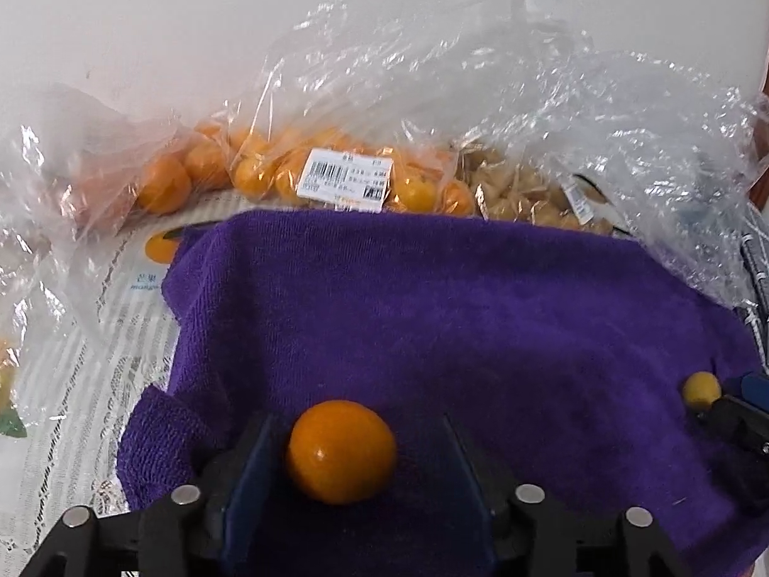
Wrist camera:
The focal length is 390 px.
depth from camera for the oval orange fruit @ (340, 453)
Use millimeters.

Roughly 110 mm from the viewpoint.

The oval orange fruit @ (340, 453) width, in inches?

Approximately 1.3 in.

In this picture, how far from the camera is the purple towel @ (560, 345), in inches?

It's 7.3 in away.

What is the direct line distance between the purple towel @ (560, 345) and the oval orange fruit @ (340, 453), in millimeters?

They're about 139 mm apart.

